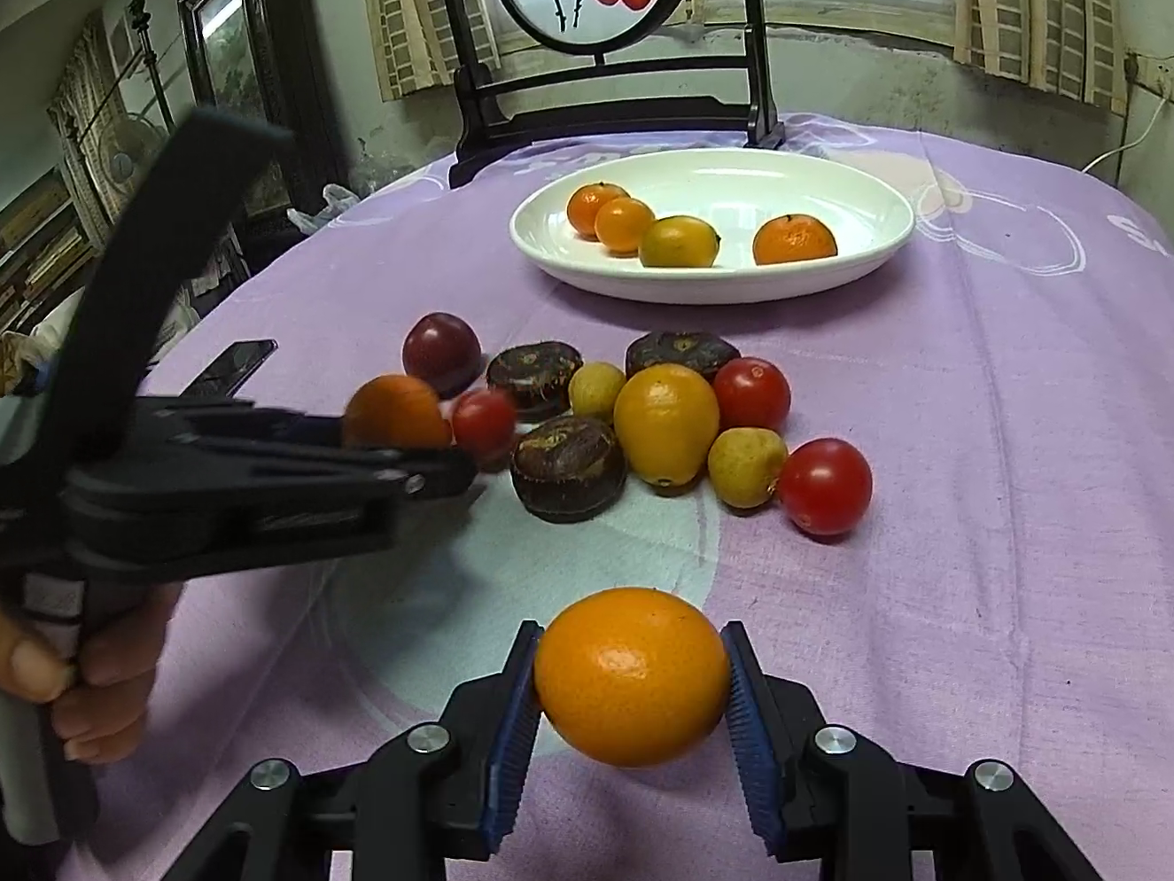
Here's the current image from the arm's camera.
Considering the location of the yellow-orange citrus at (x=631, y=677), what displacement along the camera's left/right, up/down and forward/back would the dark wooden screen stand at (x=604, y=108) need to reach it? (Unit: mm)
right: 31 mm, down: 454 mm and back: 391 mm
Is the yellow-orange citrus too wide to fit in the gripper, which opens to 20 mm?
yes
